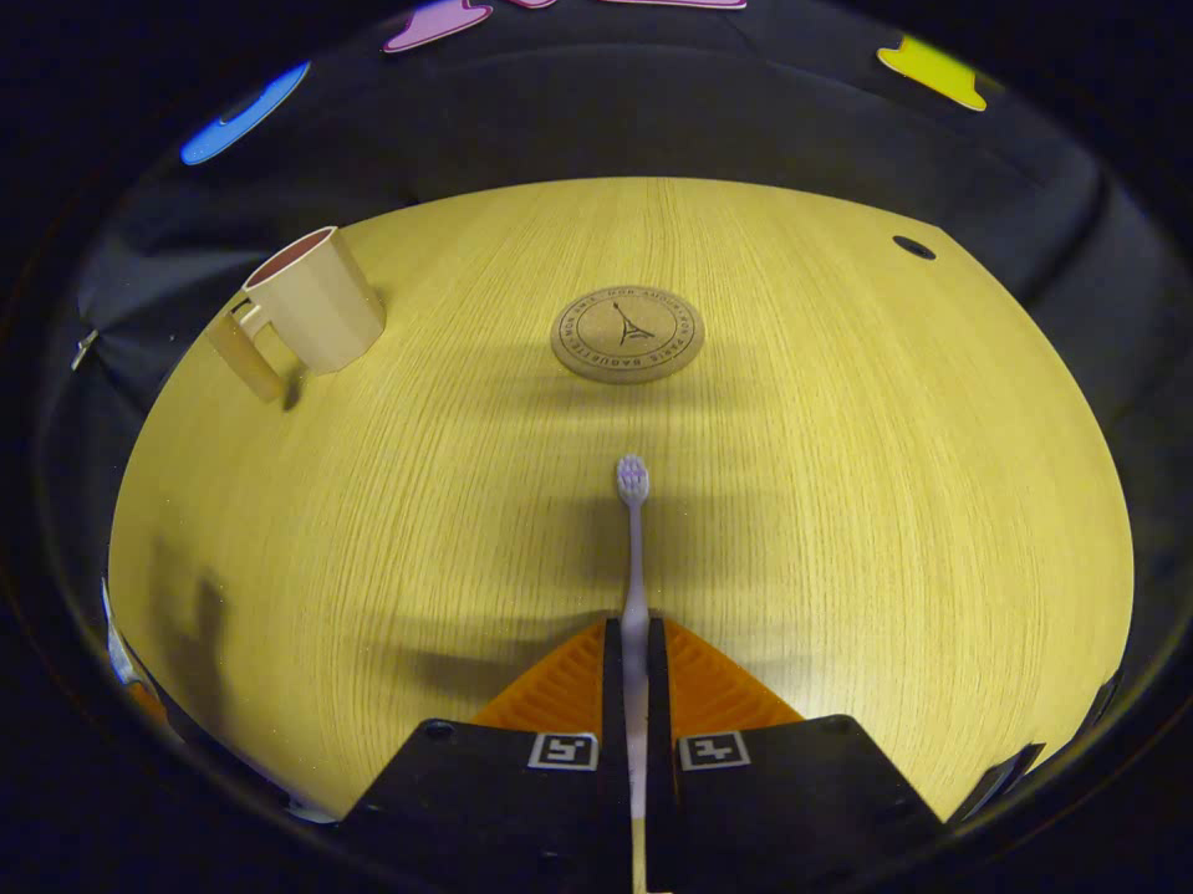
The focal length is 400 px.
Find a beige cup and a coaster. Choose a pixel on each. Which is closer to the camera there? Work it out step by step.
Beige cup: pixel (310, 292), depth ≈ 16.9 cm
Coaster: pixel (631, 330), depth ≈ 22.8 cm
Depths: 16.9 < 22.8
Answer: beige cup
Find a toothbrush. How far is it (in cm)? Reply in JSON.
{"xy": [631, 469], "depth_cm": 17.8}
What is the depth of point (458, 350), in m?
0.229
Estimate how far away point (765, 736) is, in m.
0.062
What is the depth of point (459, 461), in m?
0.188
